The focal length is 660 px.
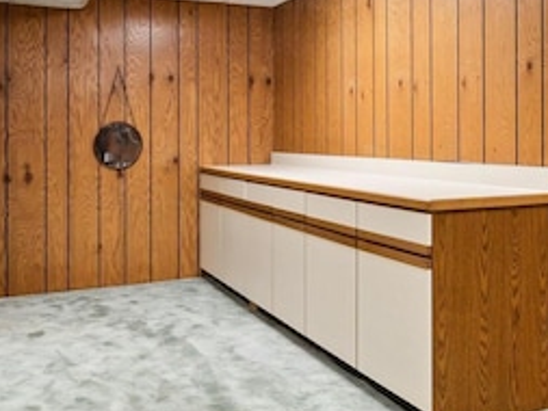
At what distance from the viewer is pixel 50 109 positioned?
16.0 ft

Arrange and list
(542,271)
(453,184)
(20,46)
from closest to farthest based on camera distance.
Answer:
(542,271) < (453,184) < (20,46)

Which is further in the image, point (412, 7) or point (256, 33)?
point (256, 33)

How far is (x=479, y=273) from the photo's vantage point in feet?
8.46

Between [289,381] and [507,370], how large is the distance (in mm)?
984

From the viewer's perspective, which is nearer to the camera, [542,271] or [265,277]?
[542,271]

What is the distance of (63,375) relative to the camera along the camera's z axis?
3220 mm

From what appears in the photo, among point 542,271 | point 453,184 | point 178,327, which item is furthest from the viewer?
point 178,327

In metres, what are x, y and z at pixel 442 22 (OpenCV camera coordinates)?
(0.87, -0.94, 3.32)

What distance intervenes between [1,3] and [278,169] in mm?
2277

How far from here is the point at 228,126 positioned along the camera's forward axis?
537 centimetres

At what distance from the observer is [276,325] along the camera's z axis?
157 inches

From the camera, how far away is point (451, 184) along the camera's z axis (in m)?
3.23

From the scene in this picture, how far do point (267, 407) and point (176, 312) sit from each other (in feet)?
5.28

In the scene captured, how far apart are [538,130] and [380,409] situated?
1.35 metres

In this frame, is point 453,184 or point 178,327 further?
point 178,327

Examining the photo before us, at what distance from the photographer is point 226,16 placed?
529cm

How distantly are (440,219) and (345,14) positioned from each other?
7.30 ft

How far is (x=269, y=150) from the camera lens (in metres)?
5.53

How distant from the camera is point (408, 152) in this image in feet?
12.1

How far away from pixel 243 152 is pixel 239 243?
1.20 meters

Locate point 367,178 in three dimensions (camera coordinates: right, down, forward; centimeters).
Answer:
(54, -16, 376)

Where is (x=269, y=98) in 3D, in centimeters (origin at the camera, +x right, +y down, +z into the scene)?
(-3, -89, 547)
